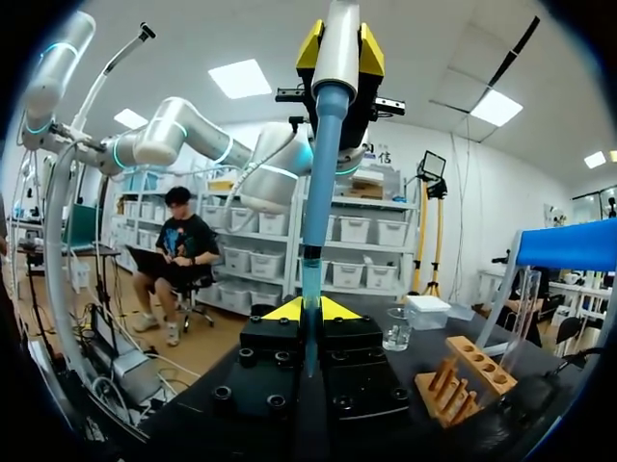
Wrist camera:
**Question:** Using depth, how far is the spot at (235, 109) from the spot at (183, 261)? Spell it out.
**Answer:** Seven feet.

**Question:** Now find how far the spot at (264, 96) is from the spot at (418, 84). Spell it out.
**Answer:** Six feet.

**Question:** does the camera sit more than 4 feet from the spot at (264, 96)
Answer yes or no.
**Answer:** Yes.

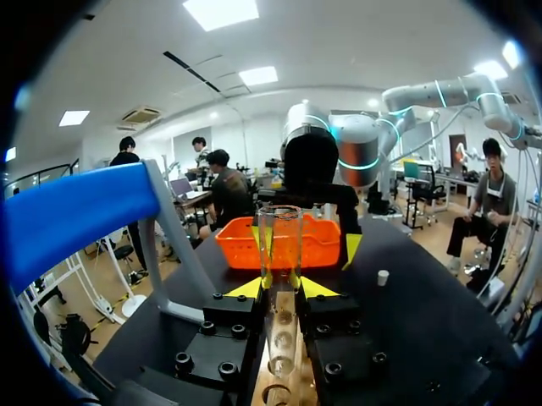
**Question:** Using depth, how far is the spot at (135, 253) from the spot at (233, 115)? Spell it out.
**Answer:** Thirteen feet.

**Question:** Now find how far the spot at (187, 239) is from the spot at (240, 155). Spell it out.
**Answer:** Seventeen feet.

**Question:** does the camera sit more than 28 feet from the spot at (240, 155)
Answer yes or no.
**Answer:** No.

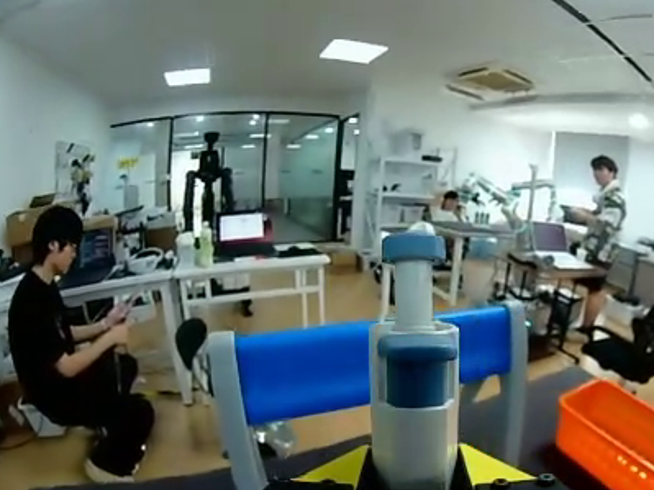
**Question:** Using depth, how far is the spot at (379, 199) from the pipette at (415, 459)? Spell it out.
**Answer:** Fifteen feet.

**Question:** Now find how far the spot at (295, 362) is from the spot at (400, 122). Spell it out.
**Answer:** Sixteen feet.

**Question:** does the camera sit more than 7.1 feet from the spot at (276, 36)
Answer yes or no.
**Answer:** Yes.

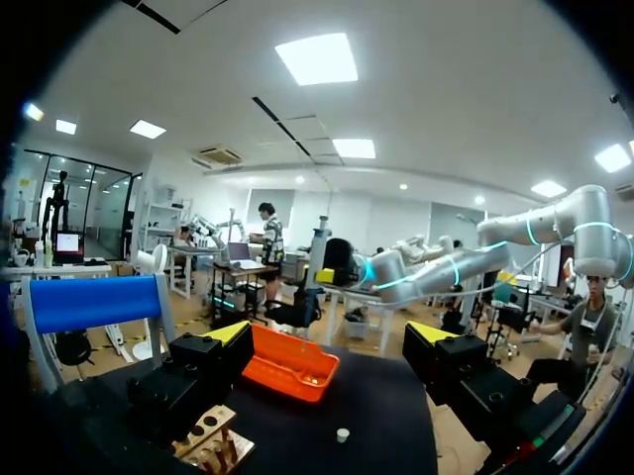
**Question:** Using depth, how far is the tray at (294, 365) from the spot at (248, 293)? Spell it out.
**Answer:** Eight feet.

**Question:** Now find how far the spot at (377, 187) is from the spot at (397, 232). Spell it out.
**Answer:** Four feet.

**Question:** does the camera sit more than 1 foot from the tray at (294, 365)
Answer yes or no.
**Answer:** Yes.

